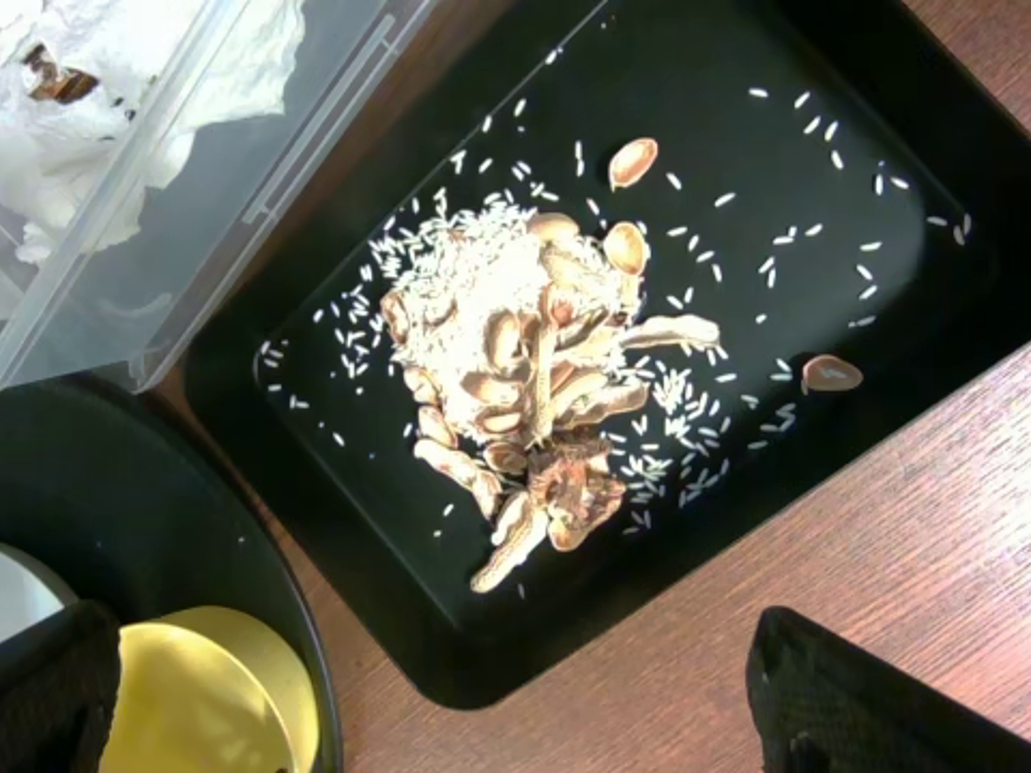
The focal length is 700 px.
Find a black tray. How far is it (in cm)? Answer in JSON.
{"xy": [658, 67], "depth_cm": 25.4}
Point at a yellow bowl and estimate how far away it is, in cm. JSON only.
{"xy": [213, 696], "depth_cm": 32.9}
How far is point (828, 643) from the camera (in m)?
0.08
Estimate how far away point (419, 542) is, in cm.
30.7
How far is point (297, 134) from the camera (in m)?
0.29
